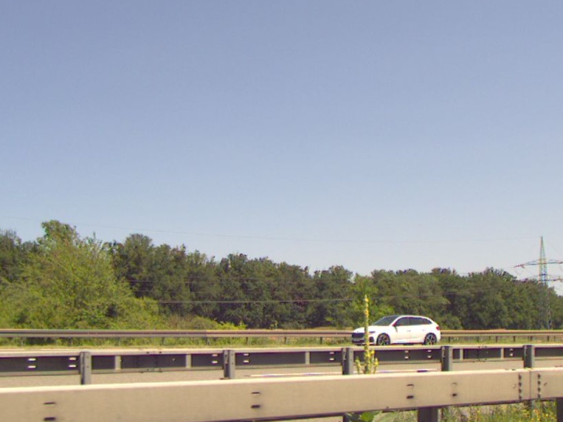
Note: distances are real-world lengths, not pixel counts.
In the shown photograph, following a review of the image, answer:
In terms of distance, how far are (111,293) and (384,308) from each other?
22.5 meters

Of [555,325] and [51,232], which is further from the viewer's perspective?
[51,232]

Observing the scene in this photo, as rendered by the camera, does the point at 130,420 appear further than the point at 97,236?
No

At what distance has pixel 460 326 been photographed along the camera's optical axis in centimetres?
3861

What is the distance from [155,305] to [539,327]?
120 ft

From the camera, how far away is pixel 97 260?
55.0 m

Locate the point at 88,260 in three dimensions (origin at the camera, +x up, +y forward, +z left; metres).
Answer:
(-3.56, 54.40, 14.68)

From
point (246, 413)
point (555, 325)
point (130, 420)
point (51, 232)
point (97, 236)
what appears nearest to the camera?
point (130, 420)

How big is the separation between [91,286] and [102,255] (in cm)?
244

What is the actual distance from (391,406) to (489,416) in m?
3.99

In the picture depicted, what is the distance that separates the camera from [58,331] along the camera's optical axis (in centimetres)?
2870

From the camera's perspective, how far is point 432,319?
33503 mm

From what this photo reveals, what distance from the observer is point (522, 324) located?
1608 inches

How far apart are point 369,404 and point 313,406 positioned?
1.32 feet

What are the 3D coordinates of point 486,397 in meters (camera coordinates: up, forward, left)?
(-1.08, 4.34, -1.23)

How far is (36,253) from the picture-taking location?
193ft

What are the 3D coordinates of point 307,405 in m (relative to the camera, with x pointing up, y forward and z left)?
(-0.94, 3.58, -0.13)

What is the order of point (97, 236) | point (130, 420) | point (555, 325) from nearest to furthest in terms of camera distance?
point (130, 420) < point (555, 325) < point (97, 236)

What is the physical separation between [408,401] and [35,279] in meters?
56.1

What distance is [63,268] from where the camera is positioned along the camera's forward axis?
53086mm

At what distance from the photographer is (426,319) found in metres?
33.5

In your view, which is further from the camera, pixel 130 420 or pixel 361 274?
pixel 361 274

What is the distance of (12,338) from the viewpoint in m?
31.9
